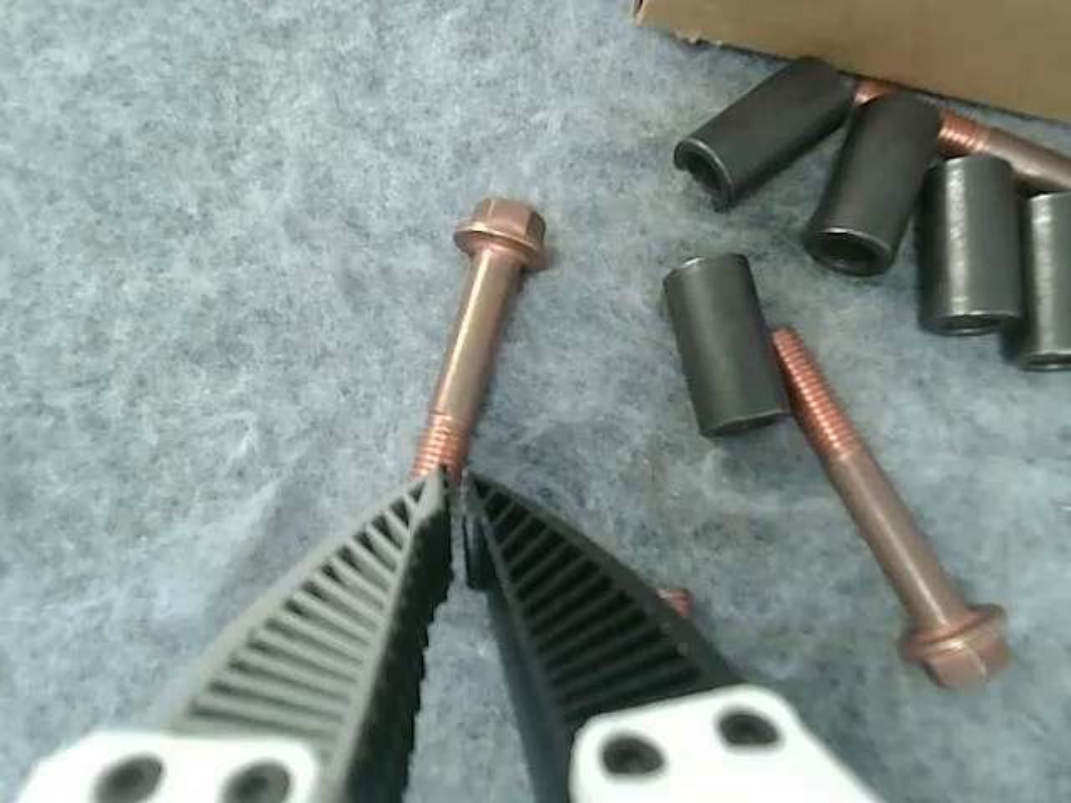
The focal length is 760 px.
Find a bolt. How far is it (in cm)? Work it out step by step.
Position in the image: (474, 343)
Opposite edges: (459, 478), (508, 200)
Size in the image = sqrt((508 - 459)^2 + (478 - 200)^2) = 282 px
Real size: about 5.3 cm
Depth = focal length * real size / size in the image = 760 * 5.3 / 282 = 14.3 cm
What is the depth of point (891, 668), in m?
0.141
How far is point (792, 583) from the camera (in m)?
0.141
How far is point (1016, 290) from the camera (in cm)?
14.1
